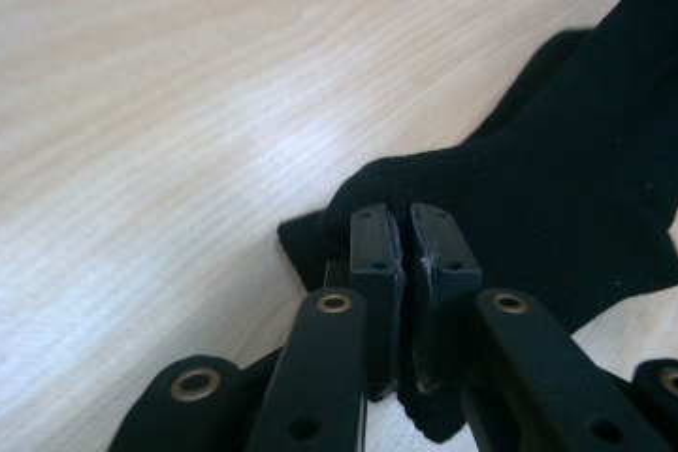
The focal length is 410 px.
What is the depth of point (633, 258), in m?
0.190
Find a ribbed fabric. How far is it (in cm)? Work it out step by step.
Pixel: (560, 187)
Edge pixels: (503, 102), (633, 294)
Size in the image = √((633 − 503)² + (294 − 102)²) = 232 px
True size ≈ 11.5 cm
Distance from the camera = focal length × true size / size in the image = 410 × 11.5 / 232 = 20.3 cm
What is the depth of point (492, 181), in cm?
18.0
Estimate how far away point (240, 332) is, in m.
0.141
